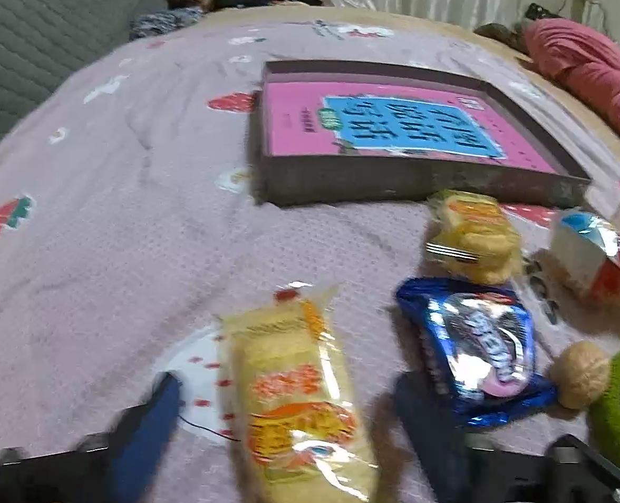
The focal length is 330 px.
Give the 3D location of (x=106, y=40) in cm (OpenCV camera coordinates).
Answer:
(-58.7, -66.6, 68.5)

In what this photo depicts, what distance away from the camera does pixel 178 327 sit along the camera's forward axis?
0.450ft

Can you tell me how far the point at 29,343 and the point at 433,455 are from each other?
0.189 m

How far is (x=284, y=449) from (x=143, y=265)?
12.5cm

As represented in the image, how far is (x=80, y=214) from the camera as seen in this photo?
0.618ft

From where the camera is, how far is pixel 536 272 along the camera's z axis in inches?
6.84

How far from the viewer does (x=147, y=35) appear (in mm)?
829

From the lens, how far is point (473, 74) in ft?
1.445

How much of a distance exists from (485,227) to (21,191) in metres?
0.359

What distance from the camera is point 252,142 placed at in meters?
0.260

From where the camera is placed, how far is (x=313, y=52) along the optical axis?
0.436m

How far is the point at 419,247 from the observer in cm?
18.6

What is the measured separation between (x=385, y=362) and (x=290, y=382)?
52 millimetres

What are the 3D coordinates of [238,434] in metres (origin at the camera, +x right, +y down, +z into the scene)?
(-0.027, 0.068, 0.106)

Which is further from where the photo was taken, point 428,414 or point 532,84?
point 532,84

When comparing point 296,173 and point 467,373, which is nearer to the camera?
point 467,373

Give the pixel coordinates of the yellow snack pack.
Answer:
[301, 418]
